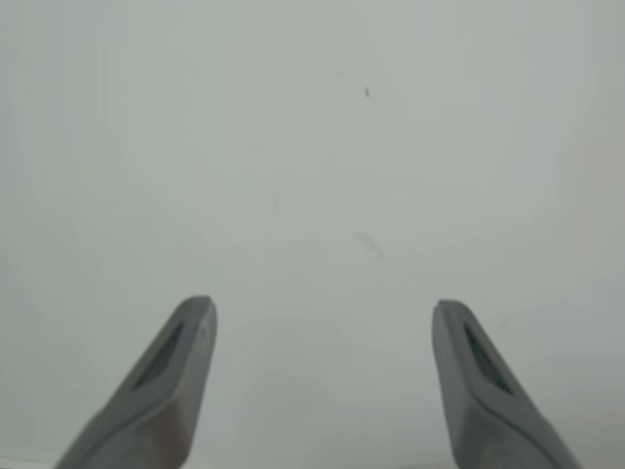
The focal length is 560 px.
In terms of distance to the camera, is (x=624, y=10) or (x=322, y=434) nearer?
(x=624, y=10)

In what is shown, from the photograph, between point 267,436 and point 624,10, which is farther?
point 267,436

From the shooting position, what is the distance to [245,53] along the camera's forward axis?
0.56 metres

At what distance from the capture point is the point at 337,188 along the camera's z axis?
59.2 centimetres

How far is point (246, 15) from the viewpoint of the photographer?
1.801 ft

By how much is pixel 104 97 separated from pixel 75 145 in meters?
0.06

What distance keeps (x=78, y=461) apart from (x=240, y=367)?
0.62m

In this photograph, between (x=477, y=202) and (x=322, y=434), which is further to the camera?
(x=322, y=434)

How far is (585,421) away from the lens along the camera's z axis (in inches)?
25.86

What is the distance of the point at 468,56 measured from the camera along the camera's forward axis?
0.54 metres

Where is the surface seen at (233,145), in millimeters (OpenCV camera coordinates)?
(-83, -92, 590)

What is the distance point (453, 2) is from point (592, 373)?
443 millimetres

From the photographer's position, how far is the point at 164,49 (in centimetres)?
56.7

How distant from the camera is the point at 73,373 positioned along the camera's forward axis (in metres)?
0.70

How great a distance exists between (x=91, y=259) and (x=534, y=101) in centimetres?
51.2

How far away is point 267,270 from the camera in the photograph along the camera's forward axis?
631 millimetres

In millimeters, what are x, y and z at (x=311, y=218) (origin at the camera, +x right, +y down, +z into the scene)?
(-2, -17, 606)

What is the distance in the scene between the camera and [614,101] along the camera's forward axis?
53.5 cm

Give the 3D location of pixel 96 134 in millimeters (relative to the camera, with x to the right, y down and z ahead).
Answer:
(-229, -105, 600)

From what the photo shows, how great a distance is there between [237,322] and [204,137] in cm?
21.7

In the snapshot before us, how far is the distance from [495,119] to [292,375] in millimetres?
375
